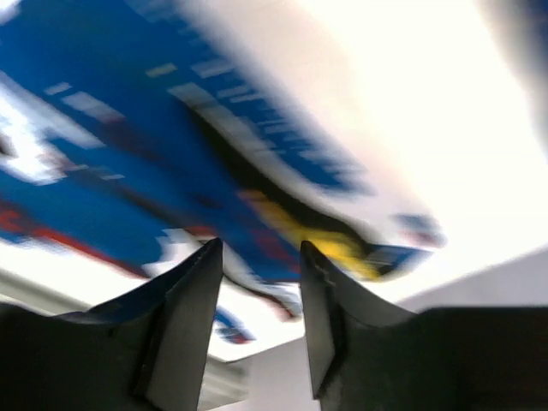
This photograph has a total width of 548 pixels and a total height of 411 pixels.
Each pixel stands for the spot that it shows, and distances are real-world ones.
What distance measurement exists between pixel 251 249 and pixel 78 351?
0.120 metres

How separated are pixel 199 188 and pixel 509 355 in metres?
0.122

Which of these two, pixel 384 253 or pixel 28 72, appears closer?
pixel 28 72

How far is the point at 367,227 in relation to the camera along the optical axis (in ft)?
0.504

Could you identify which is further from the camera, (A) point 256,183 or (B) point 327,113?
(A) point 256,183

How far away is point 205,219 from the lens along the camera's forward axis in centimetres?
15.2

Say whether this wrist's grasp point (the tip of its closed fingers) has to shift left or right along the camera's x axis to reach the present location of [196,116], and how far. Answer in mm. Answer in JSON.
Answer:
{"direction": "left", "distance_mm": 20}

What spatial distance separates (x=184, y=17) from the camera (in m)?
0.093

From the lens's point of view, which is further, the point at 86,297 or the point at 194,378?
the point at 86,297

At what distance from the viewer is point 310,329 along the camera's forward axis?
11.3cm

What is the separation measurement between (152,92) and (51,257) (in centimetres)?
12.4

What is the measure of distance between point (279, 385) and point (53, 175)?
0.249 m

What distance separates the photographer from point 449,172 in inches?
5.13

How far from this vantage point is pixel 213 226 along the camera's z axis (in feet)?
0.508

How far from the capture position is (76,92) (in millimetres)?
109

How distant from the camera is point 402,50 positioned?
98 mm

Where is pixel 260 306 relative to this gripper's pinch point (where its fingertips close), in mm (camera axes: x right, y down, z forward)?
(-2, 44, 60)

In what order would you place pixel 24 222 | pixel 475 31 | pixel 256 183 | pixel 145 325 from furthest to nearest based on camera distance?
pixel 24 222
pixel 256 183
pixel 475 31
pixel 145 325

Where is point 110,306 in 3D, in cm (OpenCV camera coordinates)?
(-3.7, 2.2, 7.6)

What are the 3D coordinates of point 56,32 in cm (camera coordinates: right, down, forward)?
(-6.3, -5.2, 9.7)

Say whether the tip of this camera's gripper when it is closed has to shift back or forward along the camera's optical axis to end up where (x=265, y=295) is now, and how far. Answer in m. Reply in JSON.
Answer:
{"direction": "forward", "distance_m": 0.050}

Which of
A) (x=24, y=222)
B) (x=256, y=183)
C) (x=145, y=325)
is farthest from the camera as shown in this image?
(x=24, y=222)

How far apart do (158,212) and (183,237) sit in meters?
0.019

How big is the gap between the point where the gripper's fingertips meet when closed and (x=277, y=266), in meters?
0.032

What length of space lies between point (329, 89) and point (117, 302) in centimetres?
8.6

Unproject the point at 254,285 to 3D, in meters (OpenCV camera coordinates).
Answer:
(-0.011, 0.043, 0.191)

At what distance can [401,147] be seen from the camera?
123mm
